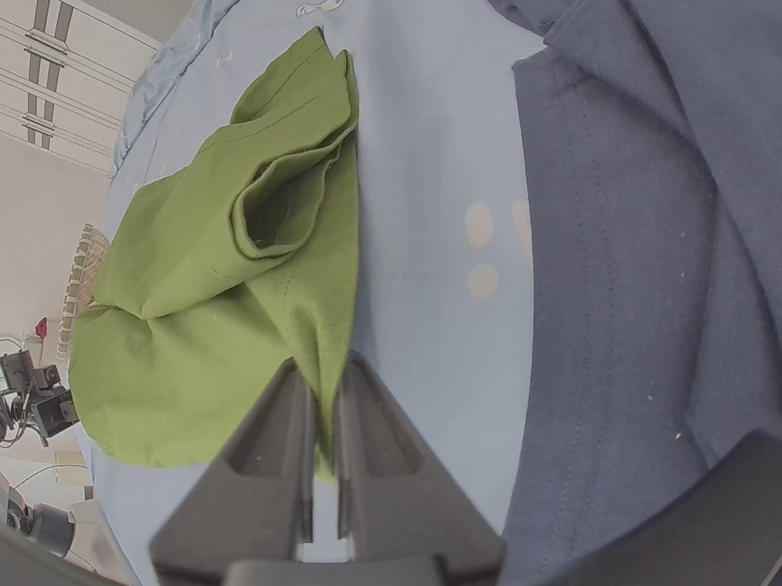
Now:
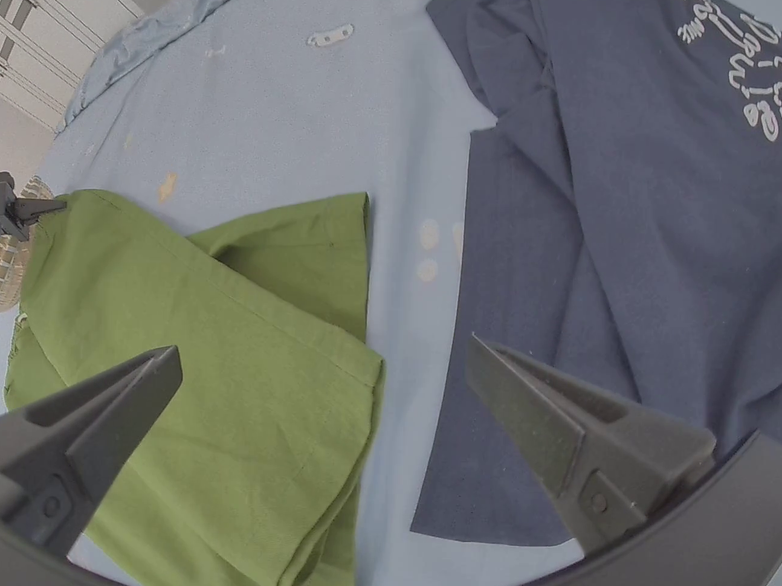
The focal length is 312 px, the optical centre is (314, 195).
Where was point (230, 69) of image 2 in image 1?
[237, 75]
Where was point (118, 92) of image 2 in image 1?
[152, 126]
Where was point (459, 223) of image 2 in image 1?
[521, 202]
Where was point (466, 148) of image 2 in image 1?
[511, 90]
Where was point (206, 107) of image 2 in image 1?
[219, 120]
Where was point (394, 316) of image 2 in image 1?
[443, 355]
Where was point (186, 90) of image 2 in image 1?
[202, 108]
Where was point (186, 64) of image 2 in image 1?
[201, 82]
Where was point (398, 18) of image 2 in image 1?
out of view
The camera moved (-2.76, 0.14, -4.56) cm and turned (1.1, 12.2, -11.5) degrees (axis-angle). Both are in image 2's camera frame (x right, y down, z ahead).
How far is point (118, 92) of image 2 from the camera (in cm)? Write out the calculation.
In image 1: (152, 126)
Lens distortion: too large to triangulate
Depth by eye ~ 72.1 cm
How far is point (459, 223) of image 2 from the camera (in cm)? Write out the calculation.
In image 1: (521, 202)
Lens distortion: too large to triangulate
Depth by eye ~ 14.8 cm
